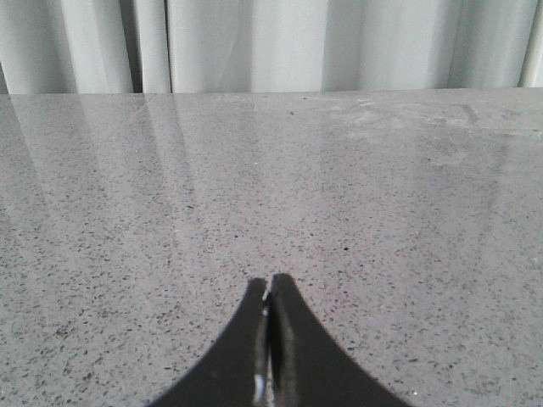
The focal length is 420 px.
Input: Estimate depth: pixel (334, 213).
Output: about 31.4 centimetres
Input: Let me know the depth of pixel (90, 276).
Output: about 25.2 centimetres
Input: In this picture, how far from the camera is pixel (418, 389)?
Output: about 18.1 centimetres
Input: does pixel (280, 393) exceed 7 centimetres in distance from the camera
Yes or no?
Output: yes
